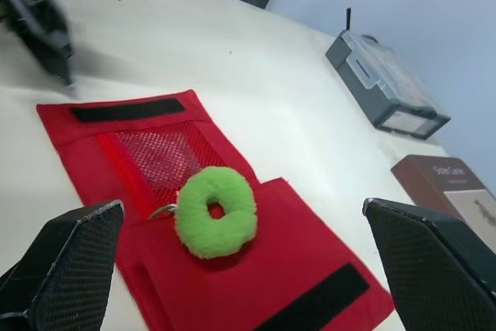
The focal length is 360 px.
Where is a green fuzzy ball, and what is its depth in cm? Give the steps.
Pixel: (209, 238)
Opposite edges: (176, 212), (255, 212)
Size in the image = 255 - 176 = 79 px
Real size ≈ 5.5 cm
Distance from the camera = focal length × real size / size in the image = 360 × 5.5 / 79 = 25.1 cm
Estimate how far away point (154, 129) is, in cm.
35.3
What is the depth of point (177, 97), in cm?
40.4
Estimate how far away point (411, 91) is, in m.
0.61
